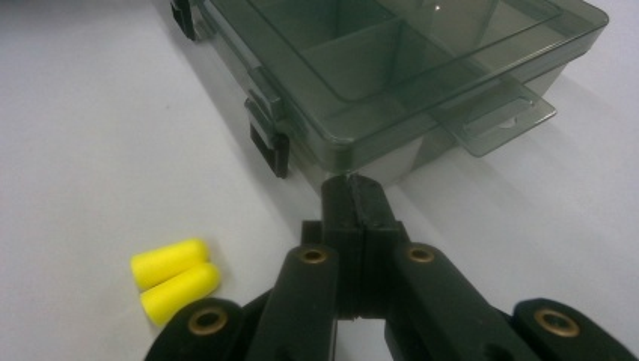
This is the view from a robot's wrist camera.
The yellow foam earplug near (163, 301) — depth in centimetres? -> 10.4cm.
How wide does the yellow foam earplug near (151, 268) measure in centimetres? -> 1.1cm.
